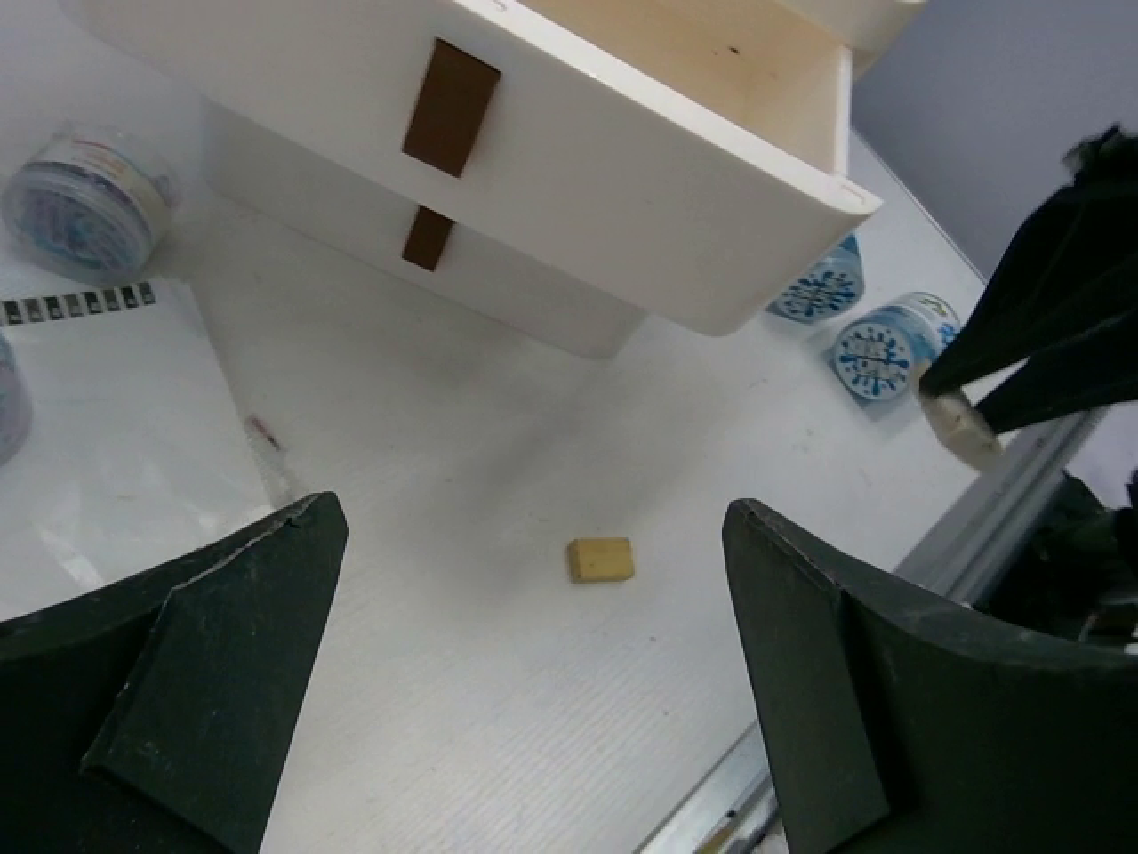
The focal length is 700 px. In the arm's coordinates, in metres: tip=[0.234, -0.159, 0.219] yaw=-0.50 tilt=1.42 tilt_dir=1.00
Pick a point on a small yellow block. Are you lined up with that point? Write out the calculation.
Small yellow block: pixel (594, 559)
Where the gripper would land if lowered vertically: (368, 677)
Error right in the image: about 0.108 m
Error up in the image: about 0.067 m
Image right, in the arm's axes = (cos(yaw), sin(yaw)) = (cos(-0.50), sin(-0.50)) = (0.878, -0.479)
Image up, in the arm's axes = (-sin(yaw), cos(yaw)) = (0.479, 0.878)
Move = error right * image right + error up * image up = 0.108 * (0.878, -0.479) + 0.067 * (0.479, 0.878) = (0.127, 0.007) m
New position = tip + move = (0.234, -0.159) + (0.127, 0.007) = (0.361, -0.152) m
Distance to move = sqrt(0.127^2 + 0.007^2) = 0.127 m
Lined up (within 0.02 m)? 0.127 >= 0.02, so no
